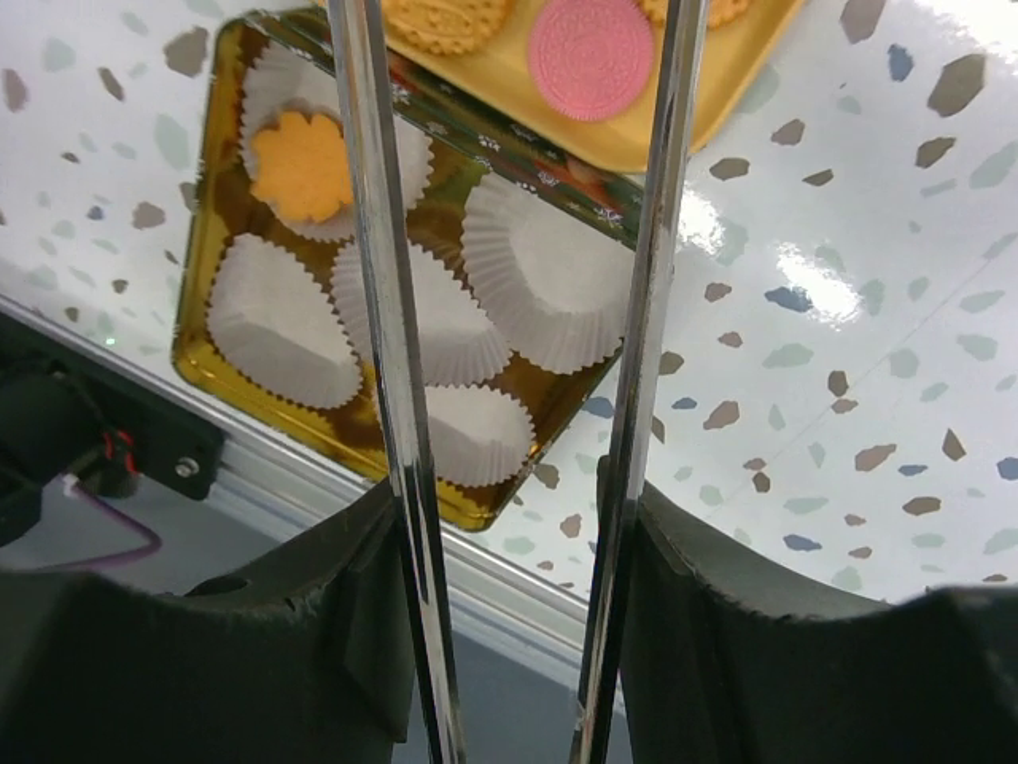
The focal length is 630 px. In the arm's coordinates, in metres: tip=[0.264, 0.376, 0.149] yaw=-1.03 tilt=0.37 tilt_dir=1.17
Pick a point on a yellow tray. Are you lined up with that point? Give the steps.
Yellow tray: at (493, 72)
Where the gripper would land: (588, 266)
Gap right in the image ≈ -0.040 m
Gap up in the image ≈ 0.069 m
Image right, in the arm's axes = (cos(yaw), sin(yaw)) = (cos(-1.03), sin(-1.03)) = (0.515, -0.857)
Image up, in the arm's axes = (-sin(yaw), cos(yaw)) = (0.857, 0.515)
Move = gap right * image right + gap up * image up = -0.040 * (0.515, -0.857) + 0.069 * (0.857, 0.515) = (0.039, 0.070) m
Target = tip + move = (0.264, 0.376) + (0.039, 0.070) = (0.303, 0.446) m
Distance to move = sqrt(0.039^2 + 0.070^2) = 0.080 m
Lined up (within 0.02 m)? 0.080 >= 0.02, so no
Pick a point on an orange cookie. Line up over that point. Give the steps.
Orange cookie: at (303, 179)
Where the gripper would land: (588, 266)
Gap right in the image ≈ -0.117 m
Gap up in the image ≈ 0.029 m
Image right, in the arm's axes = (cos(yaw), sin(yaw)) = (cos(-1.03), sin(-1.03)) = (0.515, -0.857)
Image up, in the arm's axes = (-sin(yaw), cos(yaw)) = (0.857, 0.515)
Move = gap right * image right + gap up * image up = -0.117 * (0.515, -0.857) + 0.029 * (0.857, 0.515) = (-0.035, 0.115) m
Target = tip + move = (0.264, 0.376) + (-0.035, 0.115) = (0.229, 0.491) m
Distance to move = sqrt((-0.035)^2 + 0.115^2) = 0.120 m
Lined up before the move (within 0.02 m)? 0.120 >= 0.02, so no
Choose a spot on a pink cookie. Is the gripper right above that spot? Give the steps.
Pink cookie: at (592, 46)
Where the gripper would land: (588, 266)
Gap right in the image ≈ -0.003 m
Gap up in the image ≈ 0.078 m
Image right, in the arm's axes = (cos(yaw), sin(yaw)) = (cos(-1.03), sin(-1.03)) = (0.515, -0.857)
Image up, in the arm's axes = (-sin(yaw), cos(yaw)) = (0.857, 0.515)
Move = gap right * image right + gap up * image up = -0.003 * (0.515, -0.857) + 0.078 * (0.857, 0.515) = (0.065, 0.043) m
Target = tip + move = (0.264, 0.376) + (0.065, 0.043) = (0.329, 0.419) m
Distance to move = sqrt(0.065^2 + 0.043^2) = 0.078 m
Lined up (within 0.02 m)? 0.078 >= 0.02, so no
